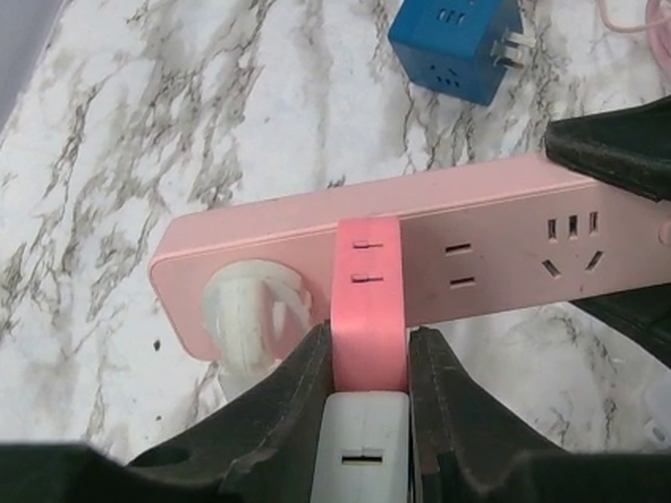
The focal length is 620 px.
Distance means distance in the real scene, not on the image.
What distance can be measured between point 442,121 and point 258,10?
0.620 feet

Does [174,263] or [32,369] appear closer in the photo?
[174,263]

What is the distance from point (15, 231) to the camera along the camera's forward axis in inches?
21.19

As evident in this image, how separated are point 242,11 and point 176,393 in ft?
0.98

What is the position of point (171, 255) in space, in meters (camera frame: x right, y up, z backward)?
(-0.046, -0.001, -0.182)

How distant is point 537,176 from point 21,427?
1.464 feet

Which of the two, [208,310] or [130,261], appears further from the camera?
[130,261]

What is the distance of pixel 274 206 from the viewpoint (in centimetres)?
18.9

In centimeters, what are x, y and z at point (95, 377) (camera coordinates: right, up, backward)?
(-17.2, -9.1, -46.6)

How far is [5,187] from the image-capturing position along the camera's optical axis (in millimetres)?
557

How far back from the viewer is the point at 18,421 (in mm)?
483

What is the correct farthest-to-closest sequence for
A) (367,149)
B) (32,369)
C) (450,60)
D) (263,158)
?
(32,369), (263,158), (367,149), (450,60)

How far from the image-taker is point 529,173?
181 millimetres

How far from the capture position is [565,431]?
0.33 meters

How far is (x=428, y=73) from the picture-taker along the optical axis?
0.40m

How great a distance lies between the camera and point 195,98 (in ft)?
1.64

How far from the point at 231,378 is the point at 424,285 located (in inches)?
2.46

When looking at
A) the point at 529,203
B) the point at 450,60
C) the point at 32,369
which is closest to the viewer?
the point at 529,203

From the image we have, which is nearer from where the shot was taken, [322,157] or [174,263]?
[174,263]

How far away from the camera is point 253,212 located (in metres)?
0.19

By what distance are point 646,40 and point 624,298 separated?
254mm

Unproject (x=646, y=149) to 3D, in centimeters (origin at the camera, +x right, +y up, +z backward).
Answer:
(8.4, 2.8, -16.0)
